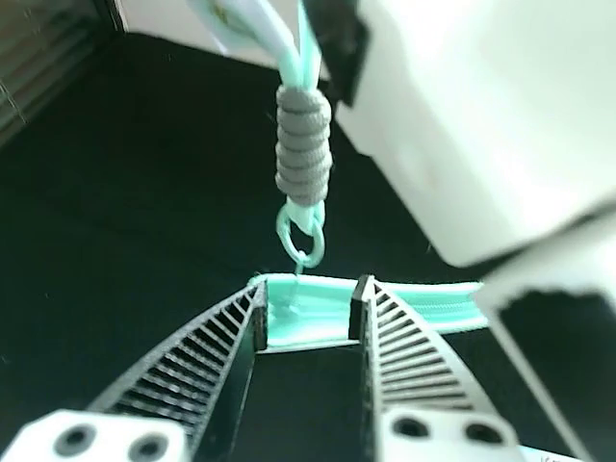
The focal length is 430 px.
Report the depth value at the surface at <216, 59>. [mm] A rough figure will do.
It's about 614 mm away.
Estimate how far from the lens the surface at <215, 258> is. [mm] A rough figure will do.
It's 423 mm away.
Relative to the camera, is the surface at <120, 115> nearer than the surface at <148, 45>? Answer yes or no.
Yes.
Please report the distance between the lens and the surface at <230, 219>. [mm] A rough figure will do.
About 449 mm from the camera.
How far are the surface at <230, 219> and the surface at <179, 50> from each other in mm? A rough figure will do.
325 mm or so.
Is the distance from the camera to the surface at <272, 111> smaller than the distance from the camera to the surface at <179, 50>? Answer yes or no.
Yes.
